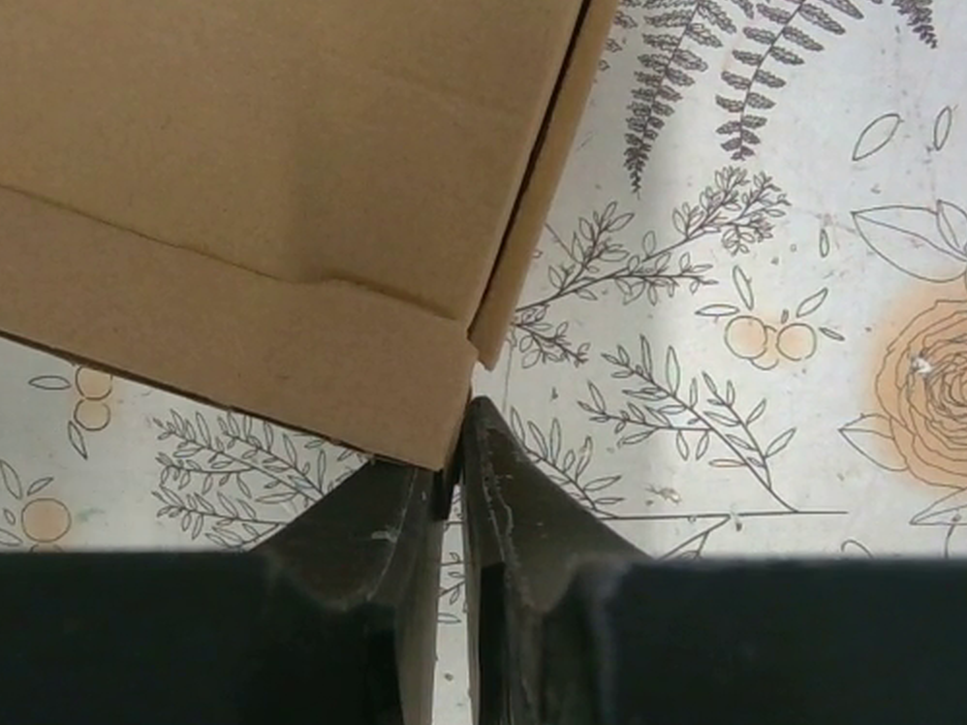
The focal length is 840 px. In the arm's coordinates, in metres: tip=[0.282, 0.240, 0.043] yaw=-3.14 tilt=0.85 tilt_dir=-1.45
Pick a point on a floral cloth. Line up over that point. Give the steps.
Floral cloth: at (892, 324)
Going straight down, the gripper lands at: (453, 417)
Gap right in the picture ≈ 0.089 m
Gap up in the picture ≈ 0.015 m
Picture right, in the arm's axes = (cos(yaw), sin(yaw)) = (cos(-3.14), sin(-3.14)) = (-1.000, -0.002)
Picture up, in the arm's axes = (-sin(yaw), cos(yaw)) = (0.002, -1.000)
Move = gap right × picture right + gap up × picture up = 0.089 × (-1.000, -0.002) + 0.015 × (0.002, -1.000) = (-0.089, -0.015) m
New position = tip + move = (0.282, 0.240) + (-0.089, -0.015) = (0.193, 0.225) m
Length of the move = √((-0.089)² + (-0.015)²) = 0.090 m
Lined up to begin with (within 0.02 m)? 0.090 ≥ 0.02, so no
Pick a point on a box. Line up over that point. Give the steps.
Box: at (126, 92)
Going straight down, the gripper lands at: (453, 417)
Gap right in the picture ≈ -0.051 m
Gap up in the picture ≈ 0.056 m
Picture right, in the arm's axes = (cos(yaw), sin(yaw)) = (cos(-3.14), sin(-3.14)) = (-1.000, -0.002)
Picture up, in the arm's axes = (-sin(yaw), cos(yaw)) = (0.002, -1.000)
Move = gap right × picture right + gap up × picture up = -0.051 × (-1.000, -0.002) + 0.056 × (0.002, -1.000) = (0.051, -0.056) m
New position = tip + move = (0.282, 0.240) + (0.051, -0.056) = (0.333, 0.184) m
Length of the move = √(0.051² + (-0.056)²) = 0.076 m
Lined up to begin with (within 0.02 m)? 0.076 ≥ 0.02, so no
